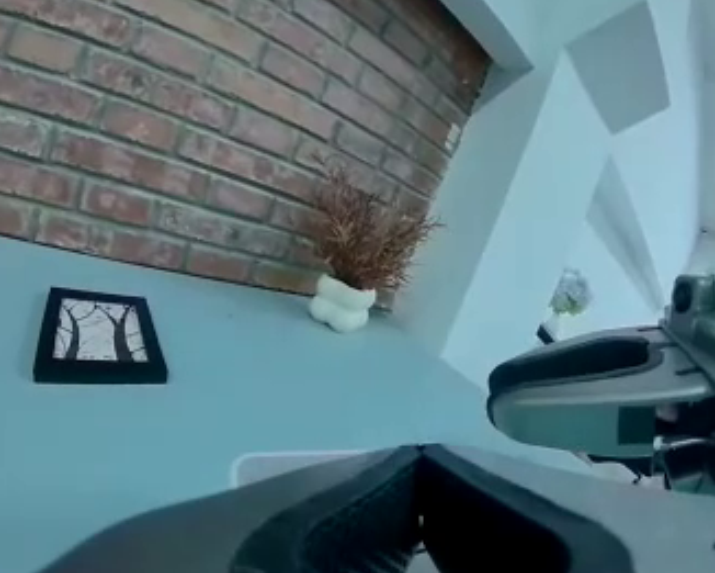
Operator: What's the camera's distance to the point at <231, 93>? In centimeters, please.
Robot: 47.6 cm
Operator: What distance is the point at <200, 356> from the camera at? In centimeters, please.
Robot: 34.5 cm
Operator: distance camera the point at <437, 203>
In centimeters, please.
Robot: 76.2 cm
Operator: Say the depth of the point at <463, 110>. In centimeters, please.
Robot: 71.5 cm
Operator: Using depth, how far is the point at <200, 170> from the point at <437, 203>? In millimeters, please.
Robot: 513 mm
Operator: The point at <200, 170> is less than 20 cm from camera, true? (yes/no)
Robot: no
